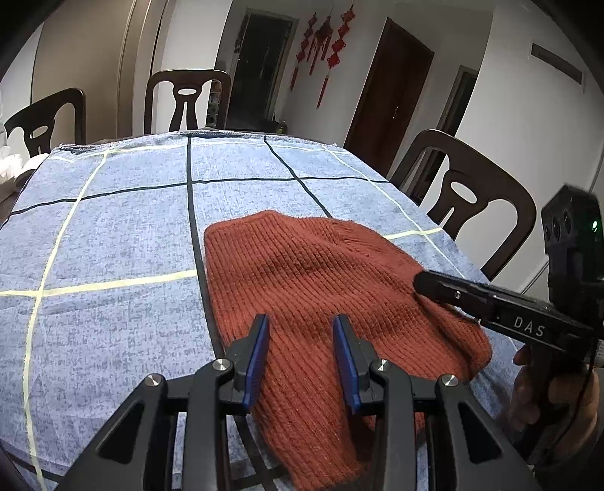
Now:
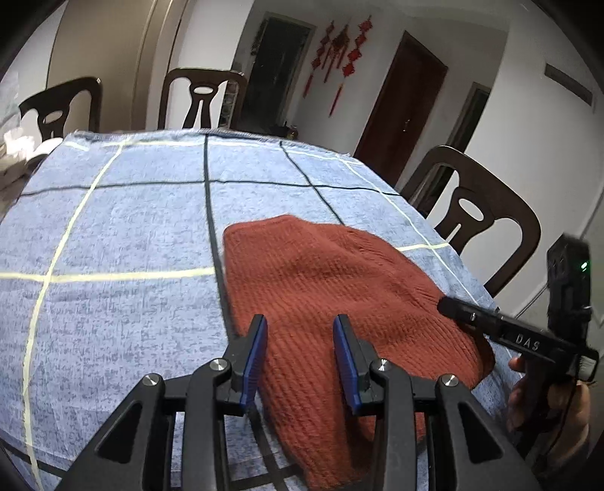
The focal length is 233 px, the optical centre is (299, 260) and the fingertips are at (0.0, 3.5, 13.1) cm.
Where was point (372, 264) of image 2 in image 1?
[358, 256]
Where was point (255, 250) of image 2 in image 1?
[236, 249]
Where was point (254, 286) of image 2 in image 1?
[235, 285]
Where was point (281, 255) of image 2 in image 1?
[261, 252]
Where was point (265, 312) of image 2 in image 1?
[246, 312]
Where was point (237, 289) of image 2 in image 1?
[218, 290]
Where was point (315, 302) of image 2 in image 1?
[297, 298]
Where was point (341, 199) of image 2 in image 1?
[328, 190]
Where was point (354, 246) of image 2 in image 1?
[339, 238]
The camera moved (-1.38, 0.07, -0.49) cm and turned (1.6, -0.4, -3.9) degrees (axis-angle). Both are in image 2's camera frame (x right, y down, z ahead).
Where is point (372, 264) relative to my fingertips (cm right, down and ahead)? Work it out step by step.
Same point in image 1: (358, 256)
Lens distortion: too large to triangulate
Depth by eye ≈ 18.6 cm
Right of the camera ≈ 6.0 cm
Down from the camera ≈ 0.4 cm
From the fingertips = (right, down, depth) − fingertips = (6.0, 0.4, 18.6) − (0.0, 3.5, 13.1) = (6.0, -3.1, 5.5) cm
Between the fingers? no
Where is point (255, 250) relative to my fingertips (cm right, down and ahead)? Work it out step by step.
Same point in image 1: (236, 249)
Lens distortion: too large to triangulate
Depth by eye ≈ 17.0 cm
Right of the camera = (x − centre x) × depth / focal length = (255 − 299) × 17.0 / 233 = -3.2 cm
Down from the camera = (y − centre y) × depth / focal length = (250 − 260) × 17.0 / 233 = -0.7 cm
From the fingertips = (right, down, depth) − fingertips = (-3.2, -0.7, 17.0) − (0.0, 3.5, 13.1) = (-3.2, -4.2, 3.9) cm
Between the fingers? no
